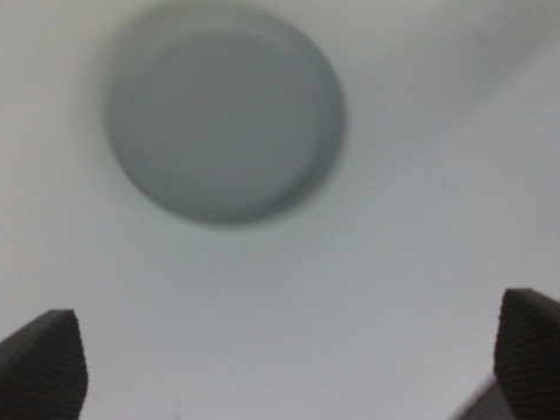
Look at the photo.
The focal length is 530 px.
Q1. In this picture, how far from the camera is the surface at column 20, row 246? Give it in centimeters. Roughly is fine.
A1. 36 cm

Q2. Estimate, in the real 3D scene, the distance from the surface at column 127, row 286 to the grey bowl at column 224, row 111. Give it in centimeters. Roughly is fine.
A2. 15 cm

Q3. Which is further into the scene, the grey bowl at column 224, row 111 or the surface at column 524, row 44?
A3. the surface at column 524, row 44

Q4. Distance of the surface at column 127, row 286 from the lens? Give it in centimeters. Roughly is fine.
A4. 37 cm

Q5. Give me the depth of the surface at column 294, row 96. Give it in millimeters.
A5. 429 mm

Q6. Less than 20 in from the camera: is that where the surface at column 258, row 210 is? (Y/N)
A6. Y

